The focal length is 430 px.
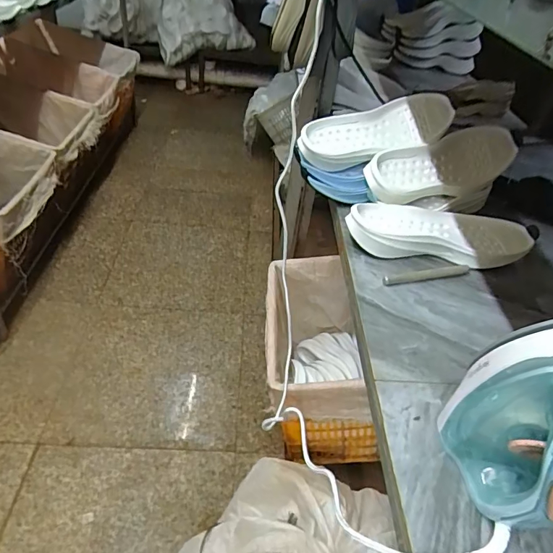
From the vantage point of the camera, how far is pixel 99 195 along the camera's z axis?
2461 mm

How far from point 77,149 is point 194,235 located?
65.9 centimetres

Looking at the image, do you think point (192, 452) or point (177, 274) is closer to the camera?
point (192, 452)

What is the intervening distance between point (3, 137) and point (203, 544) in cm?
164.0

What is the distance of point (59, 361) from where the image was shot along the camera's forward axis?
159.1cm

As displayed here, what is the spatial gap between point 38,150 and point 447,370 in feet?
5.842

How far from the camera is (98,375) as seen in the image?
1560mm

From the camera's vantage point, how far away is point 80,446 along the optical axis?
4.428ft

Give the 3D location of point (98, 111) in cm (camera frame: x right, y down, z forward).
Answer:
(-84.8, -78.2, 203.9)

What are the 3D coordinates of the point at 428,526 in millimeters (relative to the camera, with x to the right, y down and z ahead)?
(137, 225, 387)

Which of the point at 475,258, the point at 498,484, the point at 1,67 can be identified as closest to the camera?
the point at 498,484

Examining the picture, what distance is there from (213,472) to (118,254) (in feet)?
3.797

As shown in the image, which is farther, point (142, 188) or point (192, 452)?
point (142, 188)

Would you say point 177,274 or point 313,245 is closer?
point 177,274

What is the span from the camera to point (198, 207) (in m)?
2.402

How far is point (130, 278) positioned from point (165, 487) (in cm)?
96.6

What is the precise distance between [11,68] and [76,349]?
5.555ft

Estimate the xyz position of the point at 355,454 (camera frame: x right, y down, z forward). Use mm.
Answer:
(225, 510, 1230)

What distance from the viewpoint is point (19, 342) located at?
1637 mm

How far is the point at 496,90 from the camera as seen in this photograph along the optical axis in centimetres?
111.4

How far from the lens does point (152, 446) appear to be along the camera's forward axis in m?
1.381

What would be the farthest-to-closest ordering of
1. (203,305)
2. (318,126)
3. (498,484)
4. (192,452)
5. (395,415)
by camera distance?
(203,305), (192,452), (318,126), (395,415), (498,484)

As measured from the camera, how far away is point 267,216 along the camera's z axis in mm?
2576
